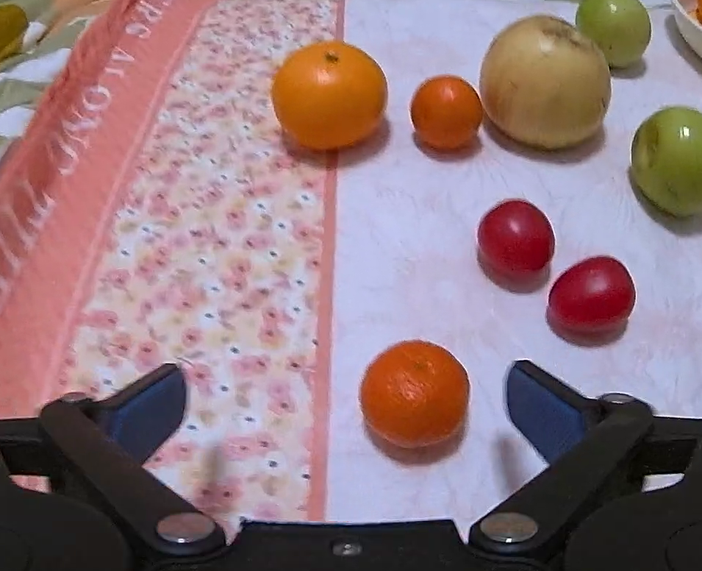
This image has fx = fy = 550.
Query: Depth of the spot at (376,402) from the viewer in cm?
Result: 17.1 cm
Query: Pick the nearer of the spot at (698,54) and the spot at (40,327).
Result: The spot at (40,327)
Query: Estimate the camera's range to the spot at (417,390). Report lengths in cm.
Result: 16.7 cm
